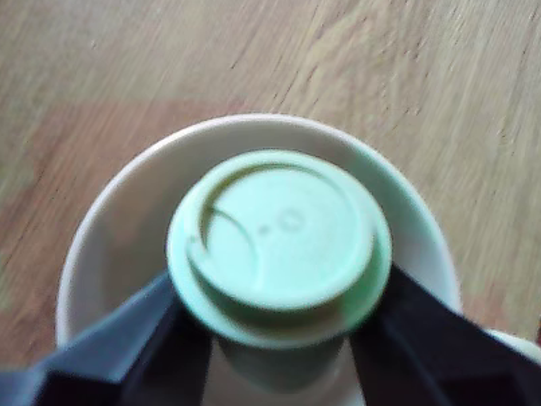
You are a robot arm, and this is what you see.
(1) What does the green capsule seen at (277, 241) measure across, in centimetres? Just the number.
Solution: 3.3
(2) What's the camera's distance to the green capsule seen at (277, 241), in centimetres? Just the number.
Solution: 9.4
